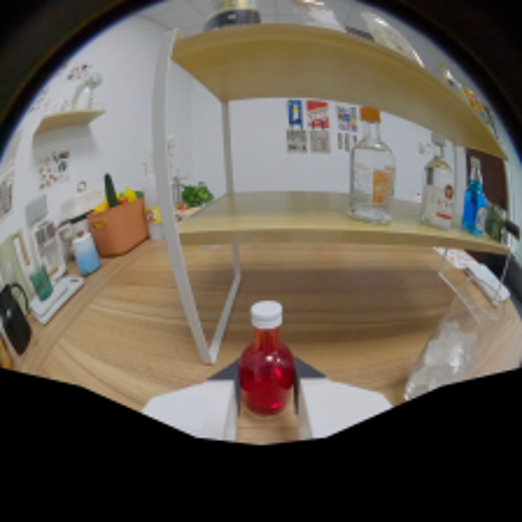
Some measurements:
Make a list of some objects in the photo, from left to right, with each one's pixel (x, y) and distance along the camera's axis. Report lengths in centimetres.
orange basket: [122, 229]; 49.3 cm
green plant: [194, 196]; 124.9 cm
wooden wall shelf: [276, 215]; 16.5 cm
clear glass bottle: [371, 161]; 11.8 cm

